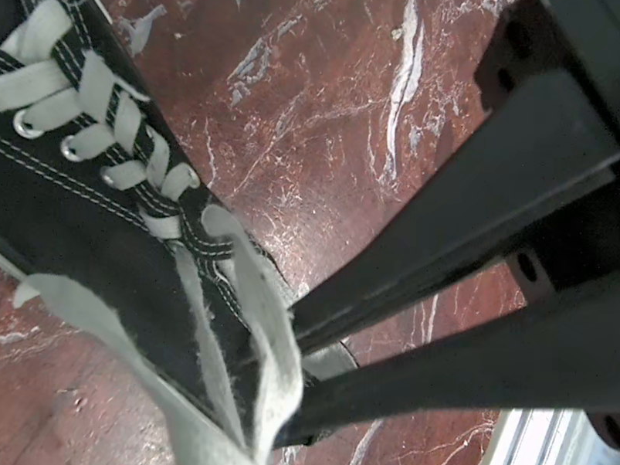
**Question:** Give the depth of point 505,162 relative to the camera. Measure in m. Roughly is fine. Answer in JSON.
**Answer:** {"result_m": 0.09}

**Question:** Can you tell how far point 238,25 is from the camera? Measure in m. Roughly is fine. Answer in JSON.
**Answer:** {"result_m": 0.25}

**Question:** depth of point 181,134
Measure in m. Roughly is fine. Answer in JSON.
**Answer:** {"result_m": 0.23}

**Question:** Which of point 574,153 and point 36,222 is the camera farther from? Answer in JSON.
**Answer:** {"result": "point 36,222"}

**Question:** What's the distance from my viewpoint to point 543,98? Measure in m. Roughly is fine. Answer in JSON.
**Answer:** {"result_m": 0.09}

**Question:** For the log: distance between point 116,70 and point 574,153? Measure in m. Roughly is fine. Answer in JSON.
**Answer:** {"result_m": 0.15}

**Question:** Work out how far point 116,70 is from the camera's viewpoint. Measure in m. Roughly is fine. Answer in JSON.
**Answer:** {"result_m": 0.18}

